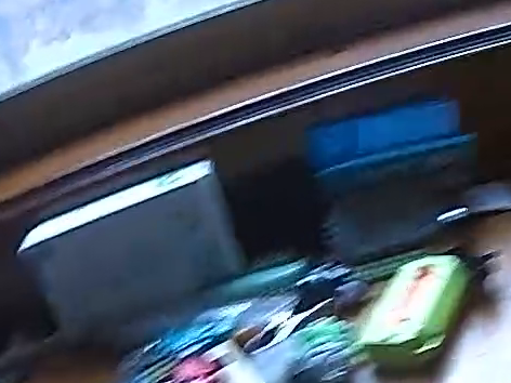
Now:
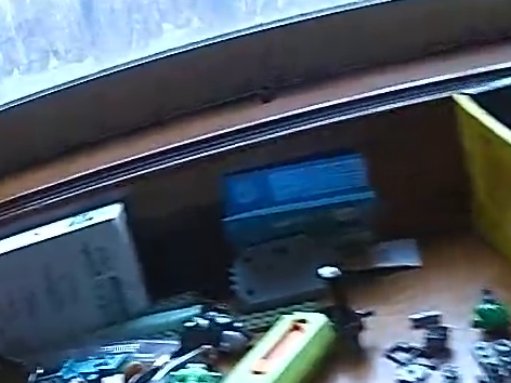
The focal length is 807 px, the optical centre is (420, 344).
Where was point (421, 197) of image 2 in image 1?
[507, 140]
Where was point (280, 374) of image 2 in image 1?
[427, 320]
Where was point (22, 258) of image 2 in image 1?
[99, 229]
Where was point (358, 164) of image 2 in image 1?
[449, 109]
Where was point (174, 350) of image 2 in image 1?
[292, 306]
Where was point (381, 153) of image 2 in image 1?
[469, 96]
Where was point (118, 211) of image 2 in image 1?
[204, 171]
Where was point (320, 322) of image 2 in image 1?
[452, 265]
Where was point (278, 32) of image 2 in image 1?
out of view
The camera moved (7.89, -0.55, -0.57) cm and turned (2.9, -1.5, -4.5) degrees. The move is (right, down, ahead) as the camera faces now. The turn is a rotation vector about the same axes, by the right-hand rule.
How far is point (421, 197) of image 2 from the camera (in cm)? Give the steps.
Match in image 1: (507, 140)
Lens distortion: too large to triangulate
Depth by eye: about 52.7 cm
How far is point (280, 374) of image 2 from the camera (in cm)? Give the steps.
Match in image 1: (427, 320)
Lens distortion: small
With the camera's turn undone = (427, 320) rotated by (-2.9, 1.5, 4.5) degrees = (448, 362)
Parallax in x = 448 - 280 = 168 px
Pixels from centre = 448 - 420 = 28 px
Depth = (focal length * move right - pixels from centre * move ahead) / parallax = (807 * 7.89 - 28 * (-0.57)) / 168 = (6367.23 - (-15.96)) / 168 = 6383.19 / 168 = 38.0 cm
